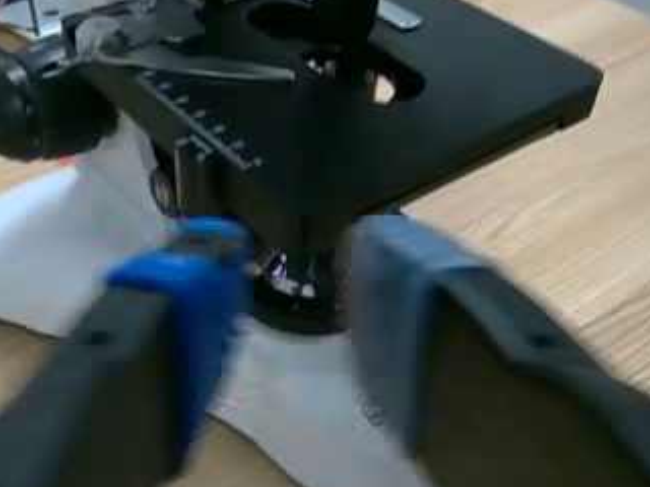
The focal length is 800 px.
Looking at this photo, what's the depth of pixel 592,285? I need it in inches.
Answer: 19.2
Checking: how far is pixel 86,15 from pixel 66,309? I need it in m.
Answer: 0.157
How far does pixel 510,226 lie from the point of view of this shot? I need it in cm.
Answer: 52.2
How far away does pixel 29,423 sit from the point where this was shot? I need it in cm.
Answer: 8.7
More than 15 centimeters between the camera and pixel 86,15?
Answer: yes
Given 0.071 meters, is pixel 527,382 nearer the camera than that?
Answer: no
